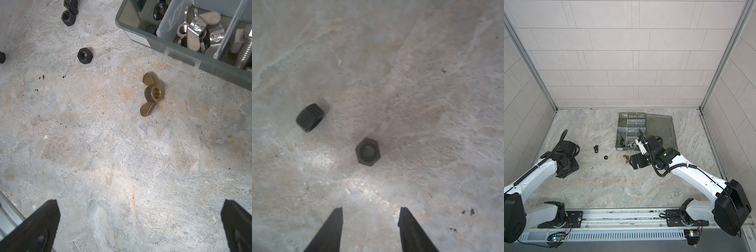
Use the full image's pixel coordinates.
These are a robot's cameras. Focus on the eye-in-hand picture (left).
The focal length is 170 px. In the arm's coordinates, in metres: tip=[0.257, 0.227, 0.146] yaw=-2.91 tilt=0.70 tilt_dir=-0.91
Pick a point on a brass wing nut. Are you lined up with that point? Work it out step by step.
Brass wing nut: pixel (151, 94)
Spot straight below the gripper: (171, 169)
Error right in the picture ~ -0.020 m
Error up in the picture ~ 0.091 m
Picture right, in the arm's axes = (cos(yaw), sin(yaw)) = (cos(-2.91), sin(-2.91)) = (-0.973, -0.230)
Picture up, in the arm's axes = (-sin(yaw), cos(yaw)) = (0.230, -0.973)
Move = error right * picture right + error up * picture up = -0.020 * (-0.973, -0.230) + 0.091 * (0.230, -0.973) = (0.040, -0.084) m
New position = tip + move = (0.257, 0.227) + (0.040, -0.084) = (0.297, 0.143) m
Length of the move = sqrt(0.040**2 + (-0.084)**2) = 0.093 m
Lined up (within 0.02 m)? 0.093 >= 0.02, so no
